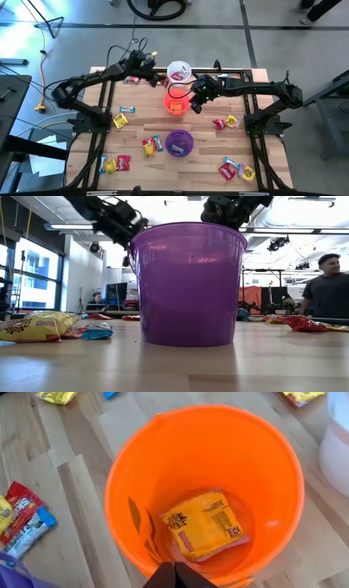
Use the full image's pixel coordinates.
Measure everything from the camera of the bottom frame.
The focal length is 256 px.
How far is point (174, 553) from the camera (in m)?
0.288
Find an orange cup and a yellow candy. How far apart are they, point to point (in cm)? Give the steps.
Orange cup: pixel (211, 490), depth ≈ 30.0 cm
Yellow candy: pixel (204, 525), depth ≈ 28.2 cm
Difference in the image plane ≈ 4.3 cm
Depth difference = 30.0 − 28.2 = 1.8 cm
Total distance = √(difference in the image plane² + depth difference²) = √(4.3² + 1.8²) = 4.7 cm
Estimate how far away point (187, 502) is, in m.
0.299
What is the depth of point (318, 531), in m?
0.264
